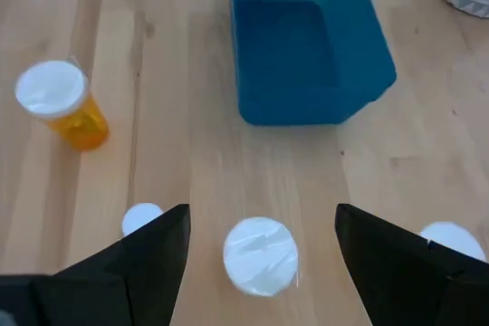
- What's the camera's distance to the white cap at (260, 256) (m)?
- approx. 0.170 metres
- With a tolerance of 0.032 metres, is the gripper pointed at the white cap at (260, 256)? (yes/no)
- no
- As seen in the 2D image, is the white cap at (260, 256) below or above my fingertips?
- below
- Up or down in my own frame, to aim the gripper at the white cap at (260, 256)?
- down
